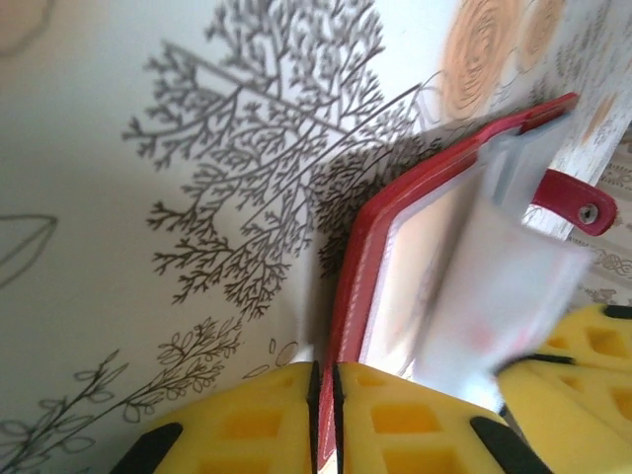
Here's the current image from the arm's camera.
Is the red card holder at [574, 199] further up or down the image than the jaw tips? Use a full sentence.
The red card holder at [574, 199] is further up in the image.

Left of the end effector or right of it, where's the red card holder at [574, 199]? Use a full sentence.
Relative to the gripper, the red card holder is on the right.

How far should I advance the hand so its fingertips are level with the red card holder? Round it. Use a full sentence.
Depth-wise, along the approach, the red card holder lies in front of the fingers by 0.11 meters.

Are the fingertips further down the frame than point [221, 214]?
Yes.

